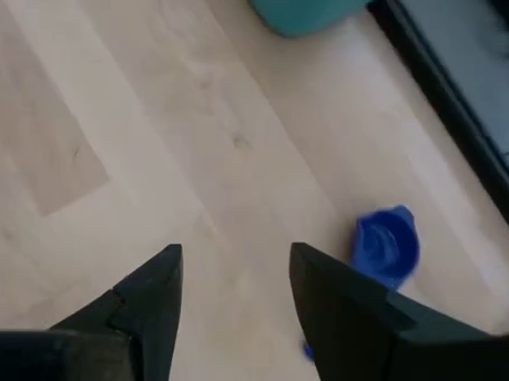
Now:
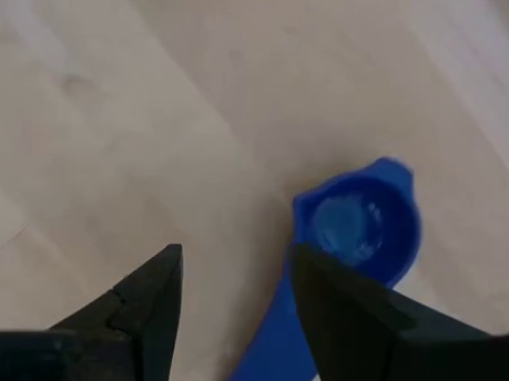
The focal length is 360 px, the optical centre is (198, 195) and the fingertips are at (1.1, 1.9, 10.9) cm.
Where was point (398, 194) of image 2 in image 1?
[408, 227]
